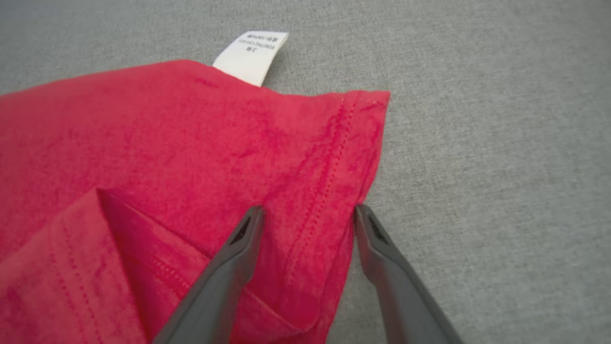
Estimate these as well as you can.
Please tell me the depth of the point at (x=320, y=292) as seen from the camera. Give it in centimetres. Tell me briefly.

About 8.3 cm.

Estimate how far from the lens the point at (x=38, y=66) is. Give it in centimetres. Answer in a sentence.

It's about 13.7 cm away.

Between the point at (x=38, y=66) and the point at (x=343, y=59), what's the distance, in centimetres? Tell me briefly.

approx 18.4 cm

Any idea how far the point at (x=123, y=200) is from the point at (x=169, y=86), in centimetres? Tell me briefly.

Roughly 5.7 cm in a straight line.

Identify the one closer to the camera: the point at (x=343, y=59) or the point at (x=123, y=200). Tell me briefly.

Closer: the point at (x=123, y=200)

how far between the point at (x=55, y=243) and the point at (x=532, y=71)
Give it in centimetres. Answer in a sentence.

I get 22.6 cm.

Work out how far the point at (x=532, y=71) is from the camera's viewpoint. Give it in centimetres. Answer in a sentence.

I'd estimate 11.3 cm.

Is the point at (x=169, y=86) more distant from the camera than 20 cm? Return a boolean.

False

